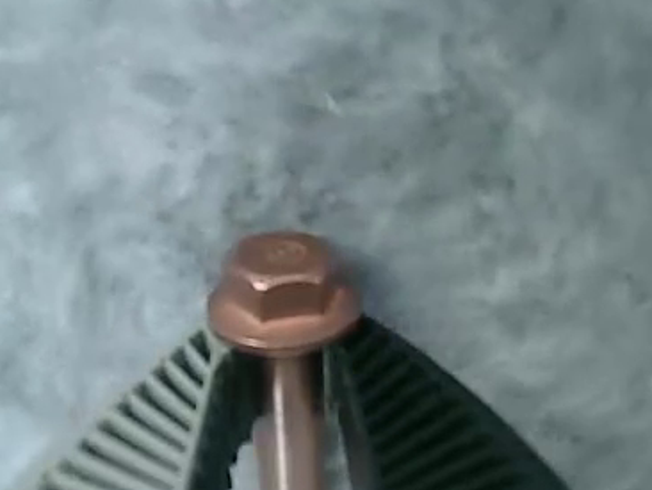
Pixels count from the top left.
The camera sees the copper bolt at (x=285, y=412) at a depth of 113mm.
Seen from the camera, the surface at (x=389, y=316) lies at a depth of 112mm.
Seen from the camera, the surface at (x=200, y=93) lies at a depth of 100mm.
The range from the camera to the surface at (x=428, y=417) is 99mm.
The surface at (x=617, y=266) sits 110mm from the camera.
